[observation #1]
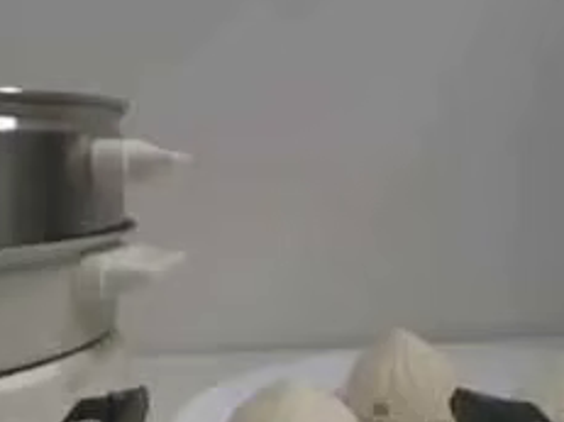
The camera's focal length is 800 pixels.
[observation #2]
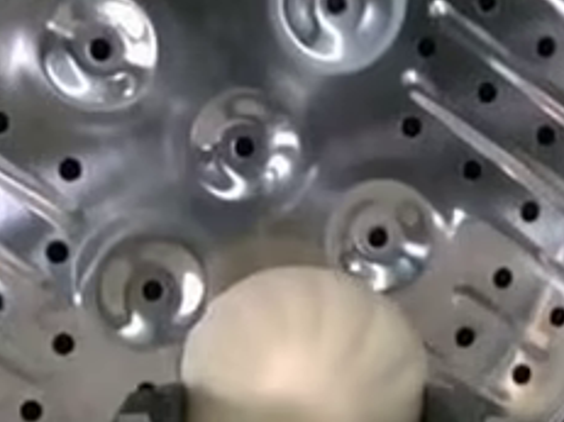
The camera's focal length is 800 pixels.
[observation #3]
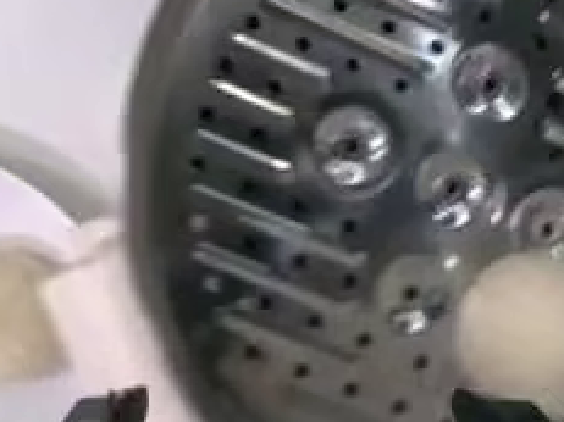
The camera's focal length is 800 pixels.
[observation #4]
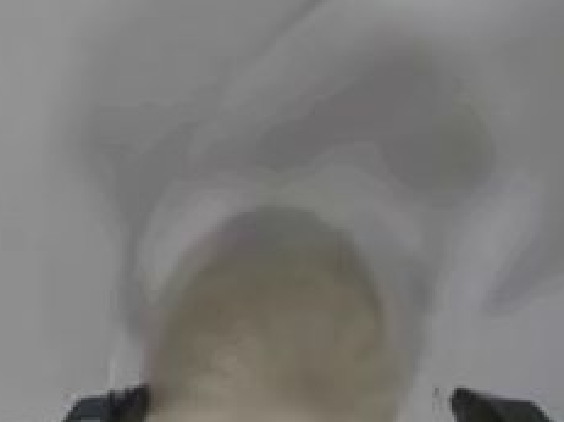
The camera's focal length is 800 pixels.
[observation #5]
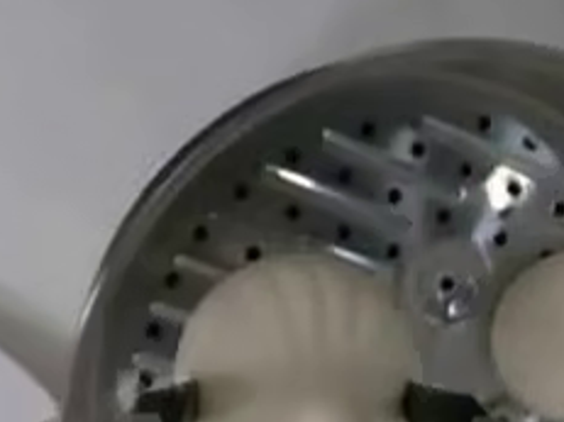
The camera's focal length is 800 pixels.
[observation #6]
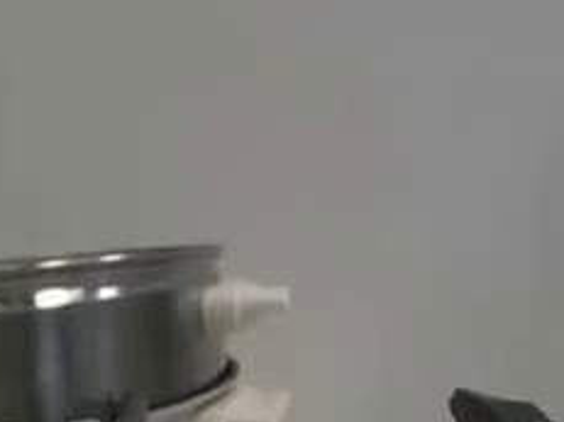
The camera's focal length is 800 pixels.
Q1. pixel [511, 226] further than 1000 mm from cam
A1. no

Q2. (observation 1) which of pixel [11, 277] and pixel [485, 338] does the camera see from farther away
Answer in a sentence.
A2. Given pixel [11, 277] and pixel [485, 338], the farther one from the lens is pixel [485, 338].

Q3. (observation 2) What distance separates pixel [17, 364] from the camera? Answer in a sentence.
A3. The distance between the lens and pixel [17, 364] is 238 mm.

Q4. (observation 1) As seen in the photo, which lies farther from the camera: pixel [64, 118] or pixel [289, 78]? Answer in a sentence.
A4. Seen from the camera, of pixel [64, 118] and pixel [289, 78] the further one is pixel [289, 78].

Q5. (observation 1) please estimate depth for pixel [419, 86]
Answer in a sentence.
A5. The distance between the lens and pixel [419, 86] is 707 mm.

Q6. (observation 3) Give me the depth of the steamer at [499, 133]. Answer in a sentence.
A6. Looking through the camera, the steamer at [499, 133] is about 376 mm away.

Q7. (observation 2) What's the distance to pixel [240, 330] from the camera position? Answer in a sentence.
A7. By my estimate, pixel [240, 330] is 230 mm from the camera.

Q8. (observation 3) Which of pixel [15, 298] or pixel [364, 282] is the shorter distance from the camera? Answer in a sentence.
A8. Of pixel [15, 298] and pixel [364, 282], the camera is closer to pixel [364, 282].

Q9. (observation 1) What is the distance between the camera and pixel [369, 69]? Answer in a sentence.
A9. Relative to the camera, pixel [369, 69] sits at a depth of 703 mm.

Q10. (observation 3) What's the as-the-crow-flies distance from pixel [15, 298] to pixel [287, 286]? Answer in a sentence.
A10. The distance of pixel [15, 298] from pixel [287, 286] is about 191 mm.

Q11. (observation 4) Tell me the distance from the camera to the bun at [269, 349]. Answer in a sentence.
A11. Looking through the camera, the bun at [269, 349] is about 233 mm away.

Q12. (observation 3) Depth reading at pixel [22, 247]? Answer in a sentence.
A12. The scene depth at pixel [22, 247] is 468 mm.

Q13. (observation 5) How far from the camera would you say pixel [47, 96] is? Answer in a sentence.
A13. Relative to the camera, pixel [47, 96] sits at a depth of 473 mm.

